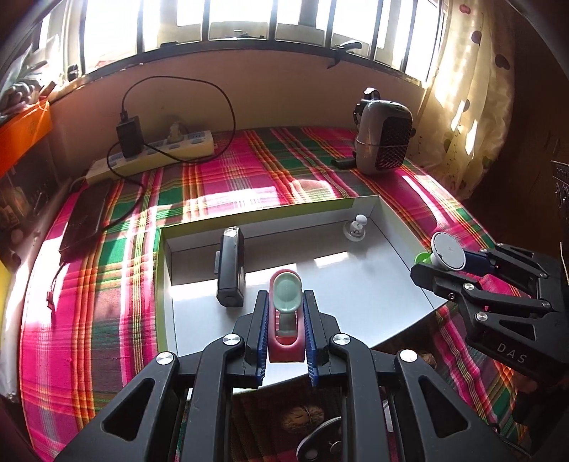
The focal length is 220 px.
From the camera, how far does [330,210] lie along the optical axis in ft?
0.764

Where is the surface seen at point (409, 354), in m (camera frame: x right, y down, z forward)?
(0.047, 0.042, 0.065)

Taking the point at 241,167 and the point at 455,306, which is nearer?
the point at 455,306

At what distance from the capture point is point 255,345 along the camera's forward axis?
76 mm

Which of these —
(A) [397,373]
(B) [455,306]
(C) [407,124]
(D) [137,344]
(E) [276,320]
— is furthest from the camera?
(C) [407,124]

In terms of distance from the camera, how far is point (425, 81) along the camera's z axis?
1.557ft

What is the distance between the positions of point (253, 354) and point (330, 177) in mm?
303

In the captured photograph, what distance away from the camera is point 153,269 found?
0.186m

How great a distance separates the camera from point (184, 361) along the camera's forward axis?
0.227ft

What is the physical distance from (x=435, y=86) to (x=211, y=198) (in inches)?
30.52

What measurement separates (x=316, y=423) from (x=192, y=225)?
18.7 cm

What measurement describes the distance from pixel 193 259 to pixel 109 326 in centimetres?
10.9

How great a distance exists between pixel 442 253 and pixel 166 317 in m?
0.203

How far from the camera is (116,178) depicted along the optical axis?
28.6cm

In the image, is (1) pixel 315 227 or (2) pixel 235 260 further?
(1) pixel 315 227

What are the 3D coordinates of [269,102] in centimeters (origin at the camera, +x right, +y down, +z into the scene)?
(-3.5, -31.6, 42.7)

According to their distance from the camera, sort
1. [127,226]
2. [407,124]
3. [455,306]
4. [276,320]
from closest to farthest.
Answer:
[276,320] → [455,306] → [127,226] → [407,124]

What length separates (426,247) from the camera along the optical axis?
24.2cm

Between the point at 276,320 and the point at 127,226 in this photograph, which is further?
the point at 127,226

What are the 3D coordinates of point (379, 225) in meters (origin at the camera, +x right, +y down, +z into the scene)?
(0.116, -0.020, 0.249)

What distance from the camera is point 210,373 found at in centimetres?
6.0

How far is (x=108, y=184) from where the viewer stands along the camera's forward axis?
0.265 meters

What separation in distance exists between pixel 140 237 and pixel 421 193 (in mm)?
439
